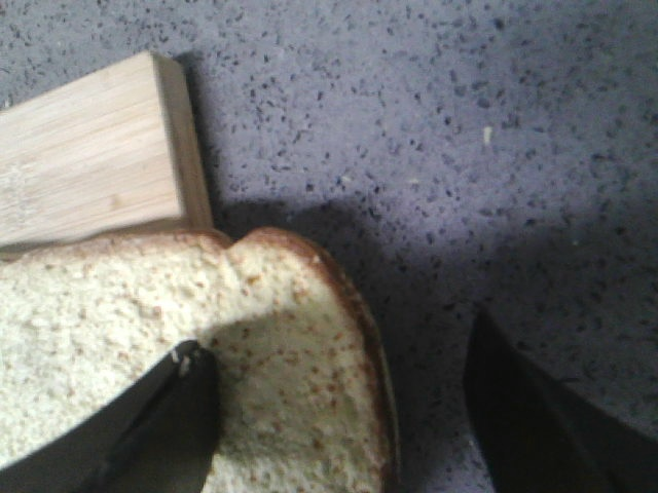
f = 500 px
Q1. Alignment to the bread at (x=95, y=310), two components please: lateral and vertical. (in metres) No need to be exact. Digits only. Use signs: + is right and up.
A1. -0.07, 0.00

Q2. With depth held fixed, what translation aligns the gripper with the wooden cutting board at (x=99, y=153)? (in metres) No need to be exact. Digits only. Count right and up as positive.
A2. -0.07, 0.04

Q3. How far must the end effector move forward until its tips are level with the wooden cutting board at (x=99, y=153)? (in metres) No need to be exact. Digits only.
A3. 0.06

